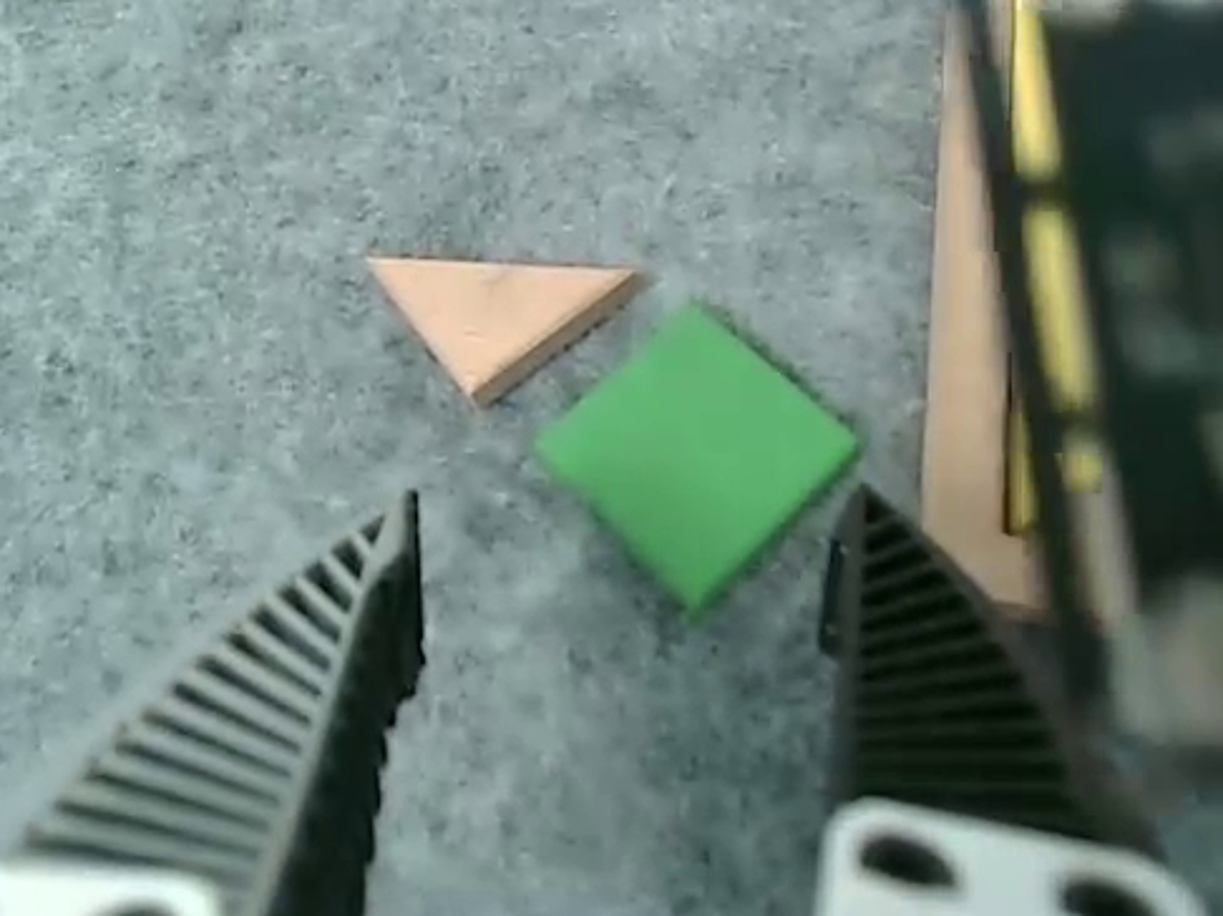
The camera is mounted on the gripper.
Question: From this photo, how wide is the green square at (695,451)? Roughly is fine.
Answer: 3 cm

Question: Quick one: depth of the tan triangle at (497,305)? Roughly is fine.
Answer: 19 cm

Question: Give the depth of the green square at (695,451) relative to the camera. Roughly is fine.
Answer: 17 cm

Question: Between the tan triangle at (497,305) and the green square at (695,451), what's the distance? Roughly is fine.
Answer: 4 cm

